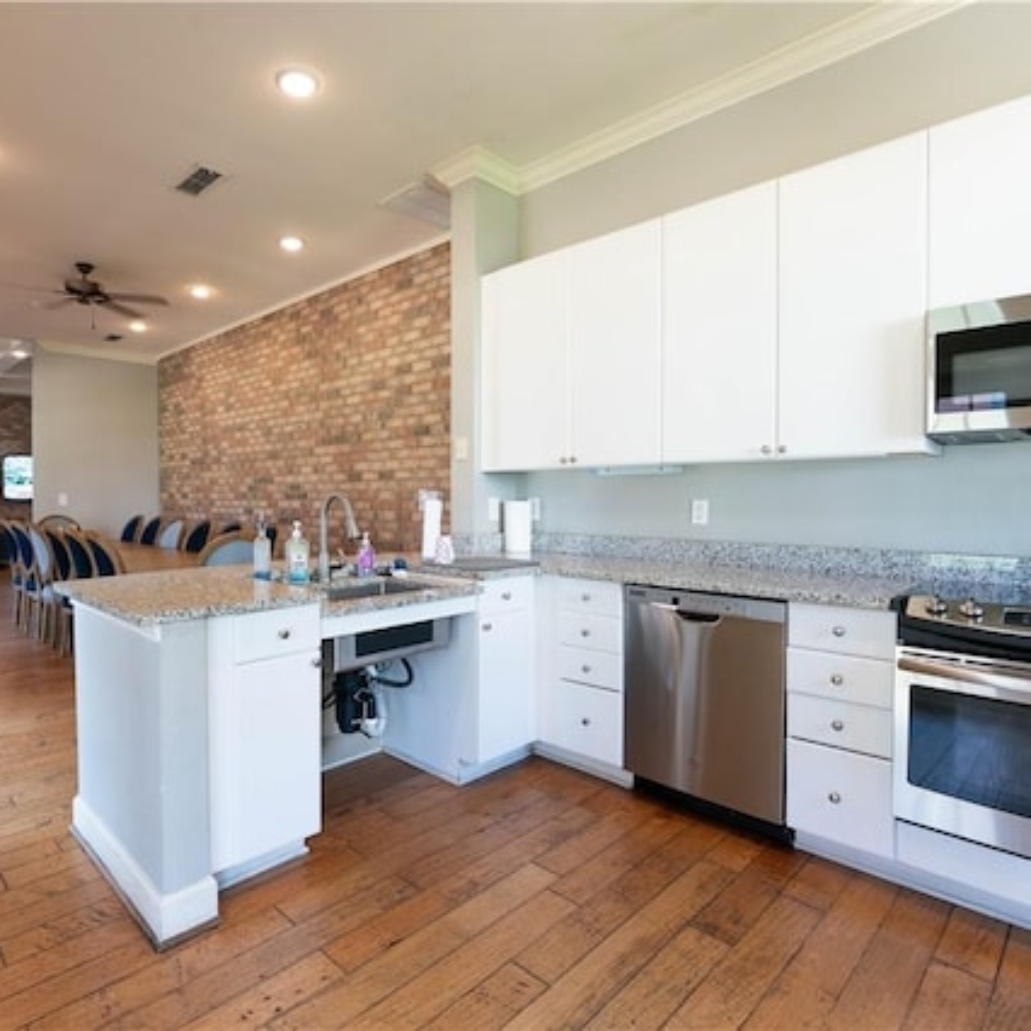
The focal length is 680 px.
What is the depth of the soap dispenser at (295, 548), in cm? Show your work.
Edges: (297, 520), (297, 583)
Actual size ≈ 22.7 cm
Size in pixels = 583 − 520 = 63 px
Distance from the camera = focal length × actual size / size in pixels = 680 × 22.7 / 63 = 245.0 cm
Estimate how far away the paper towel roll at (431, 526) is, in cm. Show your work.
Edges: (433, 492), (429, 560)
Actual size ≈ 31.9 cm
Size in pixels = √((433 − 429)² + (560 − 492)²) = 68 px
Distance from the camera = focal length × actual size / size in pixels = 680 × 31.9 / 68 = 319.0 cm
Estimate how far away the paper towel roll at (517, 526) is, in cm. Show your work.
Edges: (517, 500), (517, 558)
Actual size ≈ 29.0 cm
Size in pixels = 558 − 500 = 58 px
Distance from the camera = focal length × actual size / size in pixels = 680 × 29.0 / 58 = 340.0 cm
